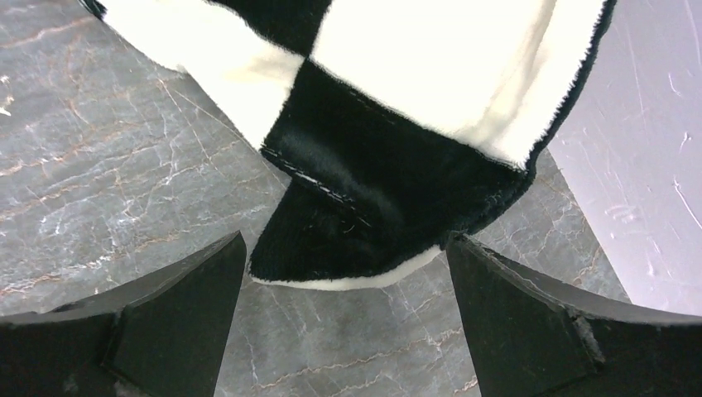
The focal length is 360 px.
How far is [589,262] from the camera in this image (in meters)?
0.251

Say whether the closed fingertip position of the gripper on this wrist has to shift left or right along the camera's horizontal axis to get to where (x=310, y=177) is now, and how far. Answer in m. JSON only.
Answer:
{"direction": "left", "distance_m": 0.019}

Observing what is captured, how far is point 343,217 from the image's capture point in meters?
0.192

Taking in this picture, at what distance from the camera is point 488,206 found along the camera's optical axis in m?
0.161

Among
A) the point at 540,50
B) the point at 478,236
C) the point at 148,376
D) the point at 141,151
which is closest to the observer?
the point at 148,376

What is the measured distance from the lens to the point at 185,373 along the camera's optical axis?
0.317ft

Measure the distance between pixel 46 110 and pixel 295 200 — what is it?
140 millimetres

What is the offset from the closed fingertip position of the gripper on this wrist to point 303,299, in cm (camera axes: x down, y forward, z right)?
(3.5, 3.6, -2.2)

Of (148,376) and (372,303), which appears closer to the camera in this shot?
(148,376)

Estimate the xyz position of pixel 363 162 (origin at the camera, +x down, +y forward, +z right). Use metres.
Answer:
(-0.019, 0.186, 0.008)

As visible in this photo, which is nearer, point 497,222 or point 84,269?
point 84,269

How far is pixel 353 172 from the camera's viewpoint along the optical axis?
7.48 inches

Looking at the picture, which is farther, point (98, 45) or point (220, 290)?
point (98, 45)

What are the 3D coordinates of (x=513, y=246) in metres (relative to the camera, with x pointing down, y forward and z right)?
(0.032, 0.239, 0.110)

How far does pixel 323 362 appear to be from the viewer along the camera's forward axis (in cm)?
17.6

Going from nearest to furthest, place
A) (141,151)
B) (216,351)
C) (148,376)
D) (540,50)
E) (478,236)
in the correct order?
(148,376)
(216,351)
(540,50)
(141,151)
(478,236)

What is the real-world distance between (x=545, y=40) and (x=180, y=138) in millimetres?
188

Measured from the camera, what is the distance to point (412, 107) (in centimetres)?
16.3

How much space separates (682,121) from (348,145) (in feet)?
0.735

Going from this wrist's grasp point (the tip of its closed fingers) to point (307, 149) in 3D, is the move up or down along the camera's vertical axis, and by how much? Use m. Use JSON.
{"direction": "up", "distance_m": 0.044}

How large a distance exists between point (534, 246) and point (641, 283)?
9.8 centimetres

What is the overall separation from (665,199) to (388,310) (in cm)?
21.4

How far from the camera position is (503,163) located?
159mm

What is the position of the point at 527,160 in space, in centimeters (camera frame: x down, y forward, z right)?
(-1.7, 15.2, 7.6)

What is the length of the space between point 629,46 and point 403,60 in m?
0.207

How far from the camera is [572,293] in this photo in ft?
0.278

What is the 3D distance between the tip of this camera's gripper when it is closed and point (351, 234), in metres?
0.040
